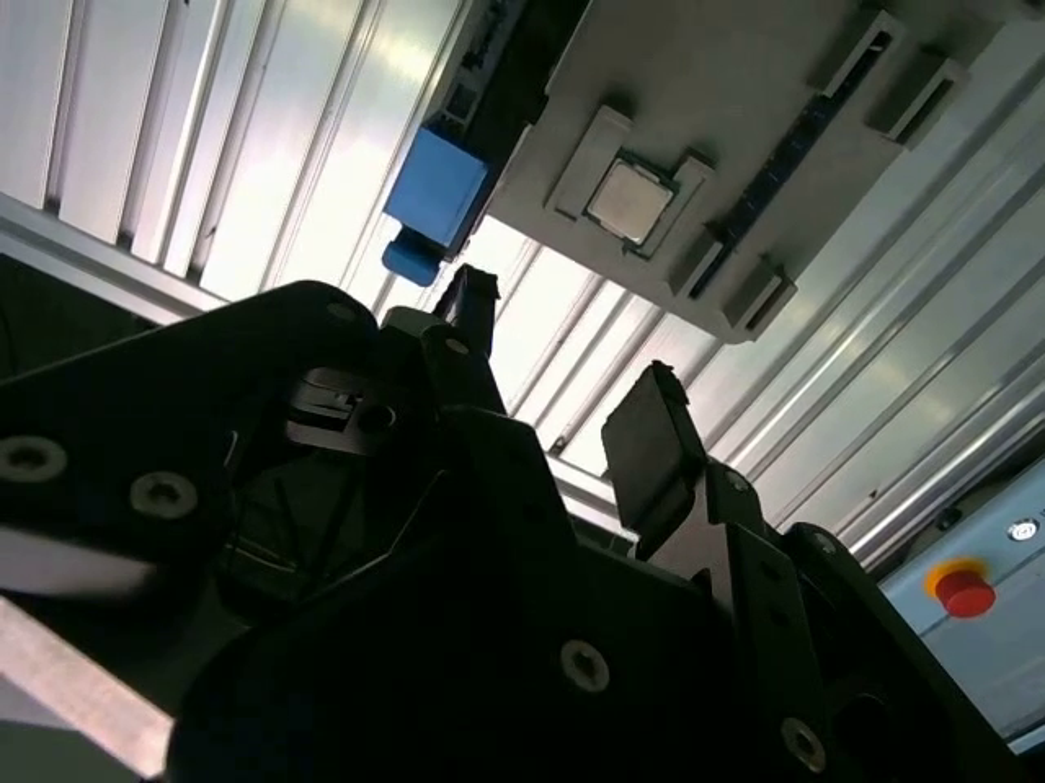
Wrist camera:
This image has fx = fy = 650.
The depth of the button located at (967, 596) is 15.2 inches.
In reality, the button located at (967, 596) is 1.1 inches wide.
